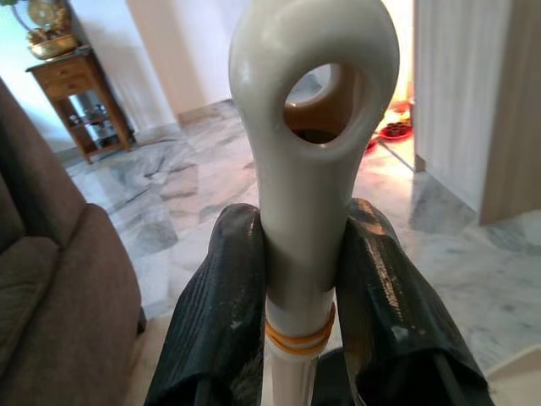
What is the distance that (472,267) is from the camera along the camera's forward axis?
95.8 centimetres

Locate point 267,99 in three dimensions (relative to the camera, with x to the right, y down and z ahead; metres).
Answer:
(-0.001, -0.018, 0.061)

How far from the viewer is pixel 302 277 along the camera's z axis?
0.09 m

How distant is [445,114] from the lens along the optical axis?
109.1 cm

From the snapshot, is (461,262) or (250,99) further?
(461,262)

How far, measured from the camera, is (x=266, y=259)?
0.09 meters

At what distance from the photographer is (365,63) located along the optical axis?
60 mm

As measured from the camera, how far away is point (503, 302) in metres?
0.86

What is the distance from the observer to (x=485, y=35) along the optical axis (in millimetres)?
840

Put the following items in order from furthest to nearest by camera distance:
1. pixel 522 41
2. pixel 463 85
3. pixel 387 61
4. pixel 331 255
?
pixel 463 85 → pixel 522 41 → pixel 331 255 → pixel 387 61

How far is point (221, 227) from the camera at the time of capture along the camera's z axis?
0.08 metres

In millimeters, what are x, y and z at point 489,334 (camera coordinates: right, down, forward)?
(501, 312, 806)

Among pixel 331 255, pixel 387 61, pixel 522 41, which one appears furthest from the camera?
pixel 522 41

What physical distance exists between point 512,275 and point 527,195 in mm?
285

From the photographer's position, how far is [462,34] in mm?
911

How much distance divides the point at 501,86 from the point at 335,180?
970 millimetres

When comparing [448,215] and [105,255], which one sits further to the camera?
[448,215]

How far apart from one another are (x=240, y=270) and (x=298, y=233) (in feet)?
0.05

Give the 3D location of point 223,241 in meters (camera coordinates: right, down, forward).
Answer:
(-0.011, 0.009, 0.076)

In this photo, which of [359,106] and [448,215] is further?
[448,215]

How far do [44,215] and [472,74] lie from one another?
1.12m
